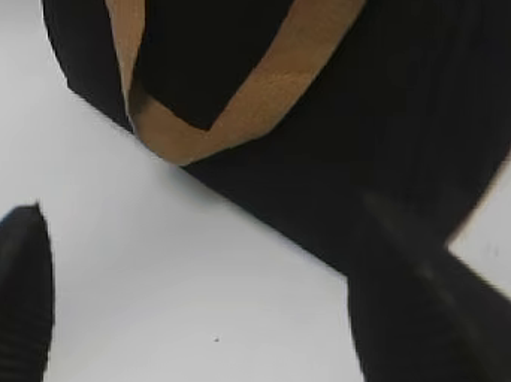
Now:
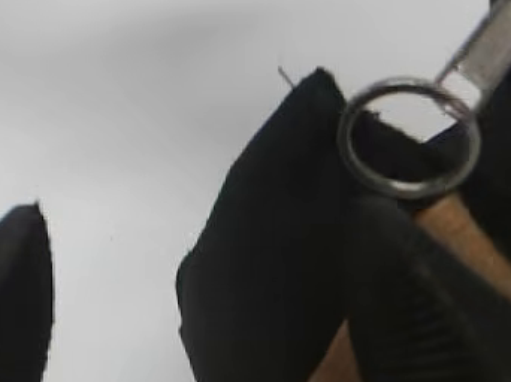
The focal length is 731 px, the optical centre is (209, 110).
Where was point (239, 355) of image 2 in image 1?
[85, 27]
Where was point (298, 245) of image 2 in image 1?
out of view
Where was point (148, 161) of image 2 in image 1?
[18, 16]
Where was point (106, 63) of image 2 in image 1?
out of view
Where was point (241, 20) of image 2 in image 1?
out of view
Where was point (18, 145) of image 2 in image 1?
out of view
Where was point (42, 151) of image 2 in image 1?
out of view
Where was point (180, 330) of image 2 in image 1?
[67, 86]
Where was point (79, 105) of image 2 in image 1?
out of view
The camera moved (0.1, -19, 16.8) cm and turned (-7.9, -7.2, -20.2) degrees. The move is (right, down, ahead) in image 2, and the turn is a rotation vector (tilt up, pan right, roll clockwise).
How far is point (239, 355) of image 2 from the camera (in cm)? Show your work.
Match in image 1: (85, 27)
Lens distortion: small
With the camera's turn undone = (85, 27) rotated by (7.9, 7.2, 20.2) degrees = (229, -97)
Parallax in y = -97 - 355 = -452 px
Pixels from centre = -97 - 110 = -207 px
Depth = (focal length * move down - pixels from centre * move ahead) / parallax = (731 * (-19) - (-207) * 16.8) / (-452) = (-13889 - (-3477.6)) / (-452) = -10411.4 / (-452) = 23.0 cm
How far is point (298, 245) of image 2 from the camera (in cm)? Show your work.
Match in image 1: out of view, so can't triangulate
Estimated depth ~ 17.5 cm
